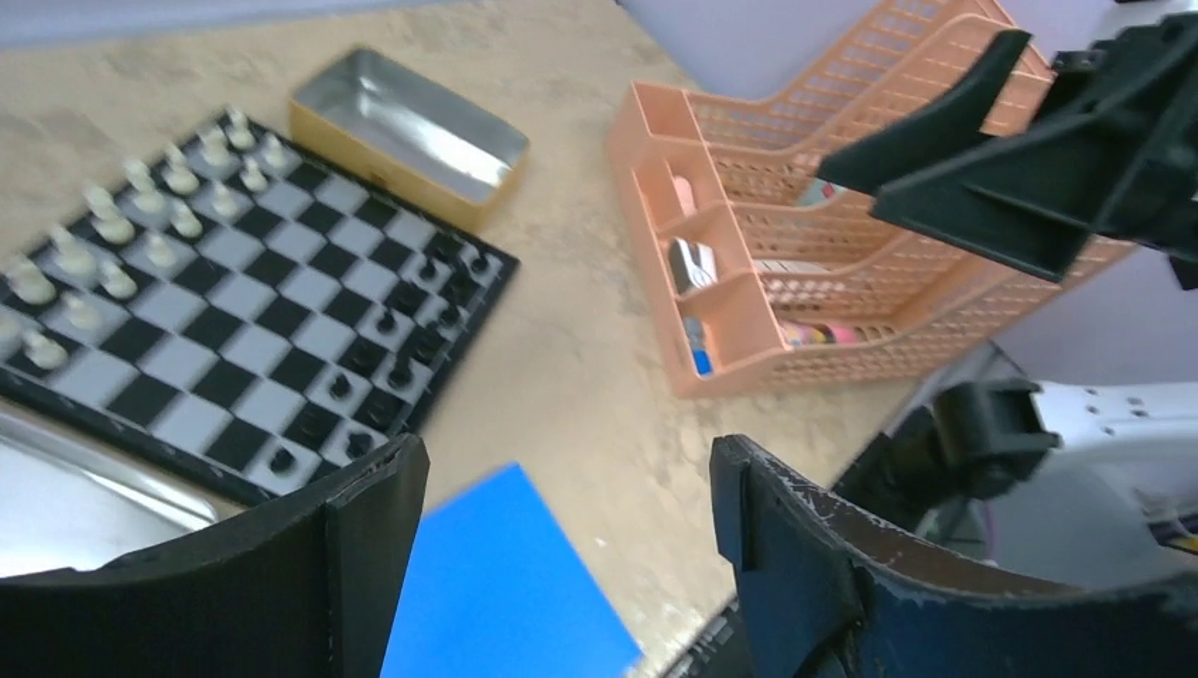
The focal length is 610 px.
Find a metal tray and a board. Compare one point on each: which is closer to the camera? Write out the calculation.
Metal tray: pixel (384, 105), depth ≈ 60.3 cm
Board: pixel (201, 370), depth ≈ 40.2 cm
Comparison: 40.2 < 60.3
Answer: board
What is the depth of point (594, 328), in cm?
56.0
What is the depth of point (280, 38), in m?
0.603
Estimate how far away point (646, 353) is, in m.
0.566
